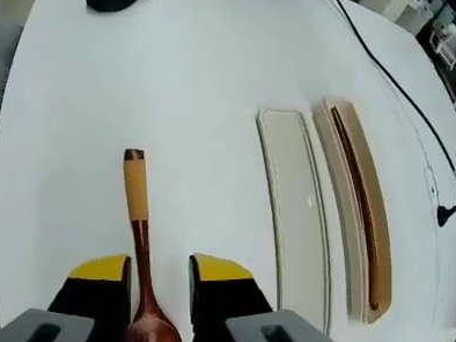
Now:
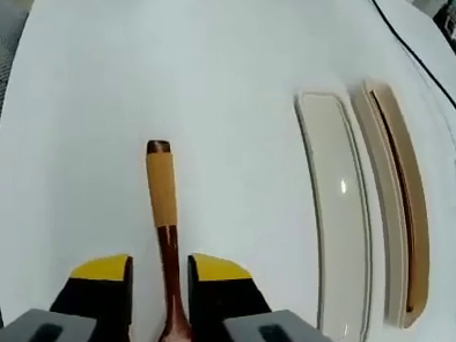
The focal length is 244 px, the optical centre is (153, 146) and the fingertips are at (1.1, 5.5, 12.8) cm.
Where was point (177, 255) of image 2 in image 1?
[148, 250]
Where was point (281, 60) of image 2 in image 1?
[249, 80]
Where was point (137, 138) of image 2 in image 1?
[116, 149]
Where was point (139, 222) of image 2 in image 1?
[116, 221]
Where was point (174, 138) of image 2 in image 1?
[147, 147]
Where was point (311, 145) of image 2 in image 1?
[271, 157]
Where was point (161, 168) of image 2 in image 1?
[136, 174]
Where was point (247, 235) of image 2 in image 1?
[209, 234]
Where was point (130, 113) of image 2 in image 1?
[110, 125]
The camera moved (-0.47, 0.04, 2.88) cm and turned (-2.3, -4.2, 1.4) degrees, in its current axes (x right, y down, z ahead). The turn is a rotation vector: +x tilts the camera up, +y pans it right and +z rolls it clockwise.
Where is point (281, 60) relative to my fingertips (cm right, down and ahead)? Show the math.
Same point in image 1: (249, 80)
Lens distortion: too large to triangulate
Estimated depth ≈ 20.0 cm
Right of the camera ≈ 12.2 cm
Down from the camera ≈ -8.2 cm
From the fingertips = (right, down, depth) − fingertips = (12.2, -8.2, 20.0) − (1.1, 5.5, 12.8) = (11.1, -13.7, 7.2) cm
Between the fingers? no
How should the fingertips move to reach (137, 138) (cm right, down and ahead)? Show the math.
Same point in image 1: (116, 149)
Lens distortion: small
Without the rotation = (116, 149) rotated by (2.3, 4.2, -1.4) degrees = (134, 140)
Shift in x = 134 − 137 = -3 px, too small to triangulate
Estimated depth ≈ 17.4 cm
Right of the camera = (x − centre x) × depth / focal length = (137 − 153) × 17.4 / 244 = -1.1 cm
Down from the camera = (y − centre y) × depth / focal length = (138 − 146) × 17.4 / 244 = -0.6 cm
From the fingertips = (right, down, depth) − fingertips = (-1.1, -0.6, 17.4) − (1.1, 5.5, 12.8) = (-2.2, -6.1, 4.6) cm
Between the fingers? no
